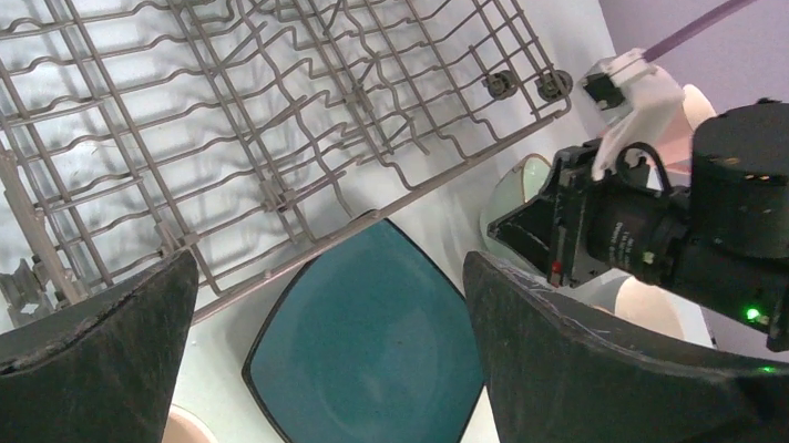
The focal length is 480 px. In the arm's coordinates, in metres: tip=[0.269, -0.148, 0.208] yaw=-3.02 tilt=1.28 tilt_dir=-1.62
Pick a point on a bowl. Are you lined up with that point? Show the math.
Bowl: at (521, 183)
Going straight down, the gripper lands at: (183, 324)
Error right in the image ≈ 0.291 m
Error up in the image ≈ 0.140 m
Image right, in the arm's axes = (cos(yaw), sin(yaw)) = (cos(-3.02), sin(-3.02)) = (-0.993, -0.121)
Image up, in the arm's axes = (-sin(yaw), cos(yaw)) = (0.121, -0.993)
Move = error right × image right + error up × image up = 0.291 × (-0.993, -0.121) + 0.140 × (0.121, -0.993) = (-0.272, -0.174) m
Target = tip + move = (0.269, -0.148) + (-0.272, -0.174) = (-0.003, -0.322) m
Length of the move = √((-0.272)² + (-0.174)²) = 0.323 m
Lined up (within 0.02 m)? 0.323 ≥ 0.02, so no
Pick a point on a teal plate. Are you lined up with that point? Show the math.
Teal plate: at (364, 373)
Going straight down, the gripper lands at: (183, 324)
Error right in the image ≈ 0.134 m
Error up in the image ≈ -0.031 m
Image right, in the arm's axes = (cos(yaw), sin(yaw)) = (cos(-3.02), sin(-3.02)) = (-0.993, -0.121)
Image up, in the arm's axes = (-sin(yaw), cos(yaw)) = (0.121, -0.993)
Move = error right × image right + error up × image up = 0.134 × (-0.993, -0.121) + (-0.031) × (0.121, -0.993) = (-0.137, 0.015) m
Target = tip + move = (0.269, -0.148) + (-0.137, 0.015) = (0.132, -0.133) m
Length of the move = √((-0.137)² + 0.015²) = 0.138 m
Lined up (within 0.02 m)? 0.138 ≥ 0.02, so no
